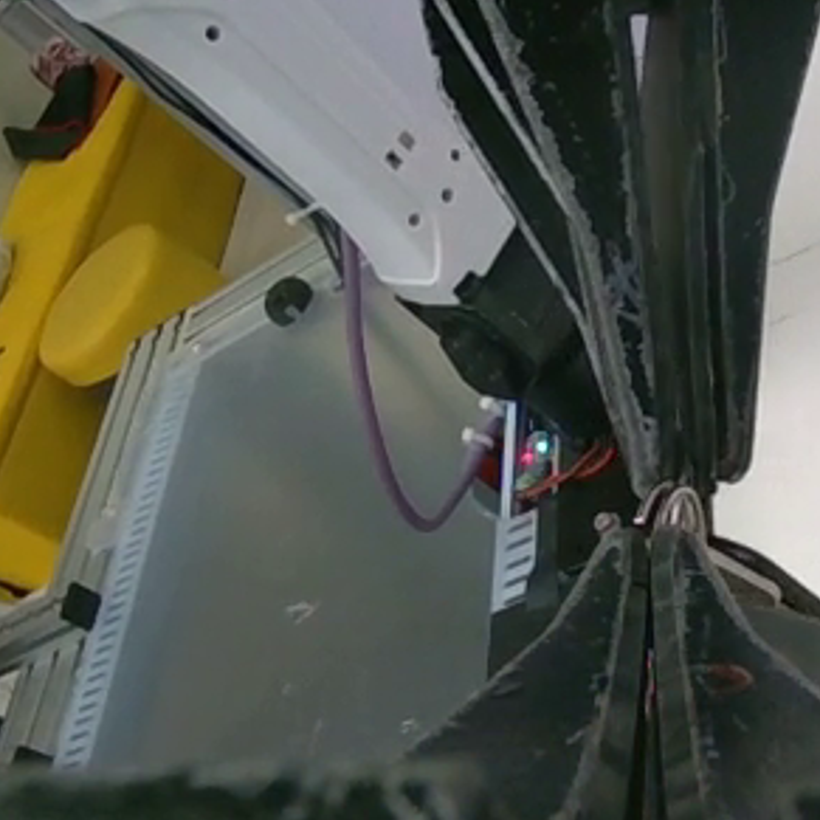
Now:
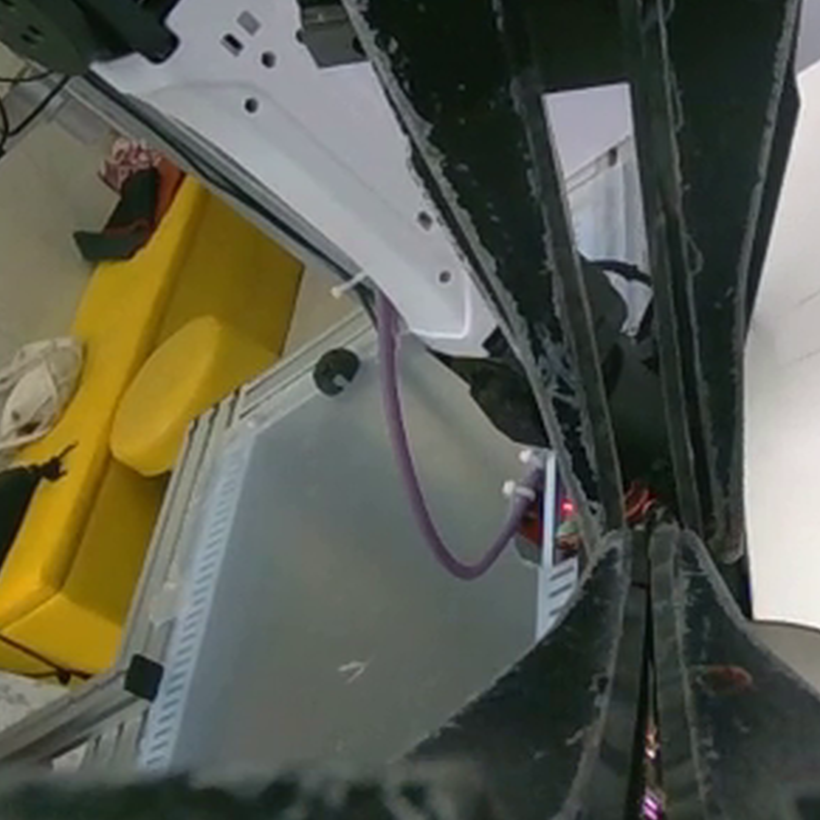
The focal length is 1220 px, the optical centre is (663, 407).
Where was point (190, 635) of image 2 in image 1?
[129, 565]
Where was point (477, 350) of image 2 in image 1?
[448, 298]
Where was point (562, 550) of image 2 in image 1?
[521, 503]
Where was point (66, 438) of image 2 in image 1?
out of view
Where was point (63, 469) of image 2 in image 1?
out of view
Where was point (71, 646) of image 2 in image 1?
out of view
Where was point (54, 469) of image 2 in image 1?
out of view
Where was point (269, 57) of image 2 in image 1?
out of view
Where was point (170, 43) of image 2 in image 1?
out of view
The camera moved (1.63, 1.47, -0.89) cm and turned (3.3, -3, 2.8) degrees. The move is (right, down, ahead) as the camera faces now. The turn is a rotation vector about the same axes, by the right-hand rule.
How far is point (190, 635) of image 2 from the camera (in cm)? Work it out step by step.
Same point in image 1: (129, 565)
Lens distortion: small
Without the rotation = (129, 565) rotated by (-3.3, 3, -2.8) degrees = (209, 657)
Shift in y = 657 - 635 = 22 px
Pixels from centre = 657 - 407 = 250 px
Depth = (focal length * move down - pixels from centre * move ahead) / shift = (1220 * 1.47 - 250 * (-0.89)) / 22 = (1793.4 - (-222.5)) / 22 = 2015.9 / 22 = 91.6 cm
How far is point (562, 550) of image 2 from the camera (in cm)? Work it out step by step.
Same point in image 1: (521, 503)
Lens distortion: small
Without the rotation = (521, 503) rotated by (-3.3, 3, -2.8) degrees = (591, 579)
Shift in x = 591 - 562 = 29 px
Pixels from centre = 591 - 663 = -72 px
Depth = (focal length * move right - pixels from centre * move ahead) / shift = (1220 * 1.63 - (-72) * (-0.89)) / 29 = (1988.6 - 64.08) / 29 = 1924.52 / 29 = 66.4 cm
